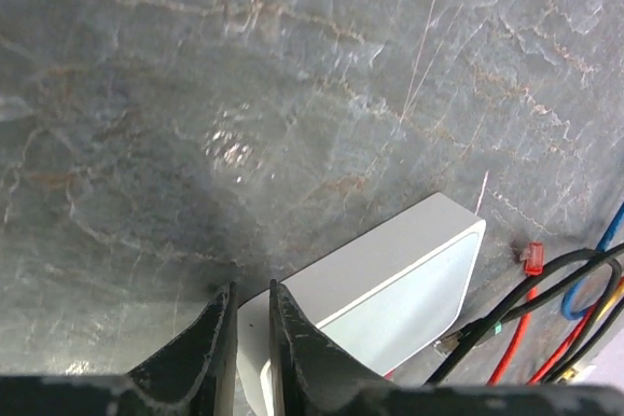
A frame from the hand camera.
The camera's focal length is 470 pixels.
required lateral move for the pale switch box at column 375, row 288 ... Right.
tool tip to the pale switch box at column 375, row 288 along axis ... 7 mm.
